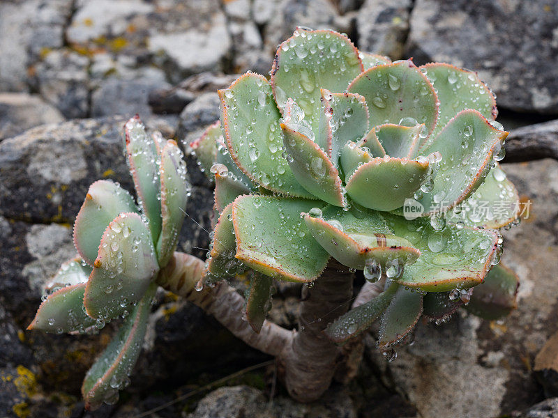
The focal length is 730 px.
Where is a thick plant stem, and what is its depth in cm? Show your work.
Location: (312, 338)
Edges: (299, 400), (337, 262)
Size in the image = sqrt((337 - 299)^2 + (400 - 262)^2) = 143 px
Physical size ≈ 5.8 cm
Depth = focal length * physical size / size in the image = 730 * 5.8 / 143 = 29.6 cm
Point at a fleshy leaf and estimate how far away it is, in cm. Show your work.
Location: (145, 172)
Edges: (134, 118), (156, 242)
Size in the image = sqrt((156 - 134)^2 + (242 - 118)^2) = 126 px
Physical size ≈ 4.9 cm
Depth = focal length * physical size / size in the image = 730 * 4.9 / 126 = 28.4 cm
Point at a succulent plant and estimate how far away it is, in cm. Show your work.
Location: (305, 213)
Edges: (40, 307), (500, 150)
Size in the image = sqrt((500 - 40)^2 + (307 - 150)^2) = 486 px
Physical size ≈ 17.4 cm
Depth = focal length * physical size / size in the image = 730 * 17.4 / 486 = 26.1 cm
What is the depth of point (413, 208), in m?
0.253
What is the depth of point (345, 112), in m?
0.256
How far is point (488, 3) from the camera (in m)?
0.430
